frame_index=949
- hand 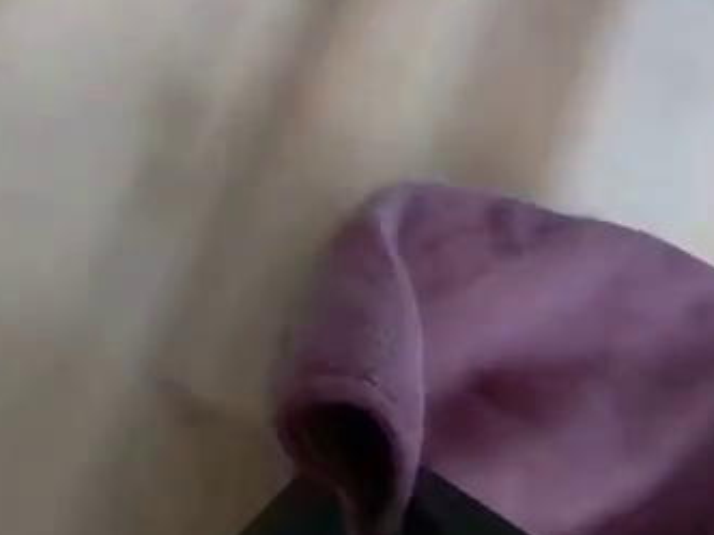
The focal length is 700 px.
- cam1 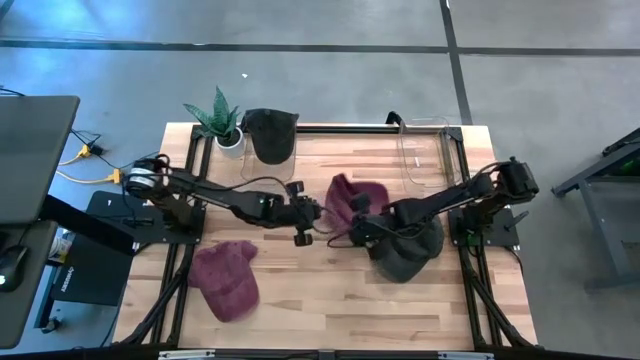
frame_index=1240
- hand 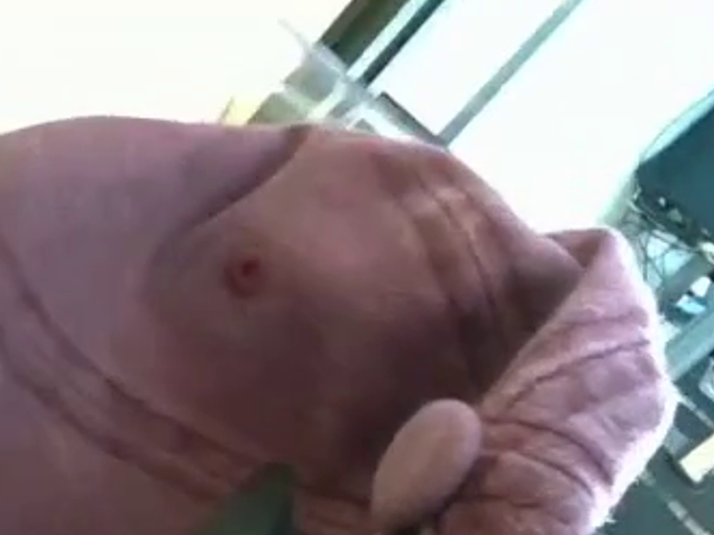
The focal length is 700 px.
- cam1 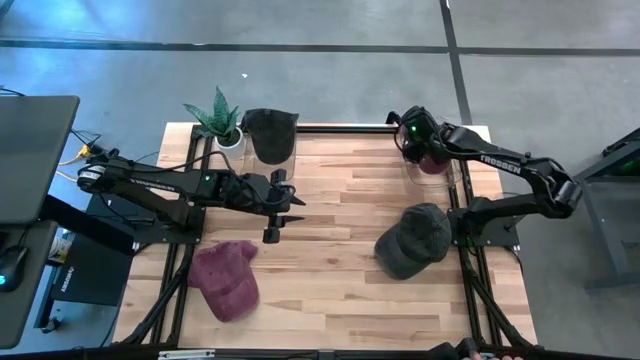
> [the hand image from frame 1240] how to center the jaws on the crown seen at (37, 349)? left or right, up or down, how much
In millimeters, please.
left 51, then up 22
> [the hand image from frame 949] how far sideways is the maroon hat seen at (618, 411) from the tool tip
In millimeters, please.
right 69
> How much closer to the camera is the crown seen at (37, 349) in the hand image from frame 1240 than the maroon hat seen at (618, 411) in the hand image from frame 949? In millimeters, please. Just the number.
71
